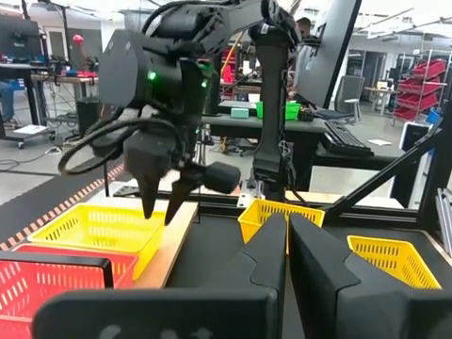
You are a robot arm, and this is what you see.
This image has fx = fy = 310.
In the end effector's frame, what displacement reaches the red basket at pixel 3,296?
[a] right by 30.5 cm, down by 19.6 cm, forward by 18.0 cm
[b] left by 30.5 cm, up by 19.6 cm, forward by 18.0 cm
[c] right by 30.5 cm, up by 19.6 cm, forward by 18.0 cm
[d] left by 30.5 cm, down by 19.6 cm, forward by 18.0 cm

d

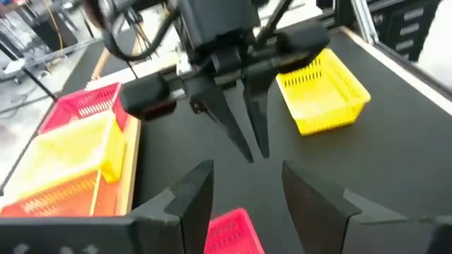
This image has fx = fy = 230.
In the end effector's frame, what displacement reaches the orange basket at pixel 82,197?
[a] right by 22.9 cm, down by 15.7 cm, forward by 18.6 cm
[b] right by 22.9 cm, up by 15.7 cm, forward by 18.6 cm
[c] left by 22.9 cm, up by 15.7 cm, forward by 18.6 cm
[d] left by 22.9 cm, down by 15.7 cm, forward by 18.6 cm

d

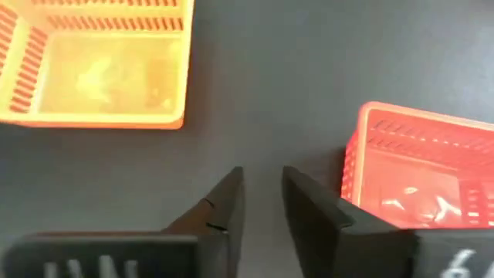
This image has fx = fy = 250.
In the end effector's frame, what displacement reaches the orange basket at pixel 95,52?
[a] right by 14.4 cm, down by 5.0 cm, forward by 13.6 cm
[b] right by 14.4 cm, up by 5.0 cm, forward by 13.6 cm
[c] left by 14.4 cm, down by 5.0 cm, forward by 13.6 cm
[d] left by 14.4 cm, up by 5.0 cm, forward by 13.6 cm

d

